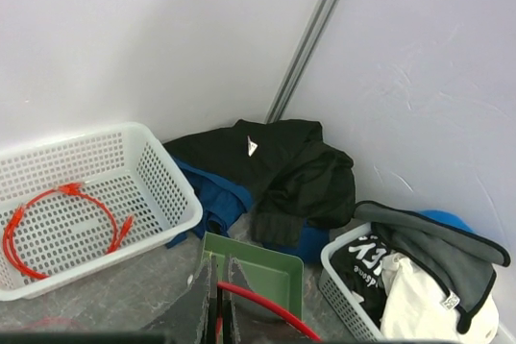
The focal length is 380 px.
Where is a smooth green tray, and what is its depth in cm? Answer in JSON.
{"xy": [274, 273], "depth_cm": 75.4}
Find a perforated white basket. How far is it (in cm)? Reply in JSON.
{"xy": [127, 170], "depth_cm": 78.5}
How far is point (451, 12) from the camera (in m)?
0.608
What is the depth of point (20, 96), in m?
0.571
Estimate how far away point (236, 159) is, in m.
0.794
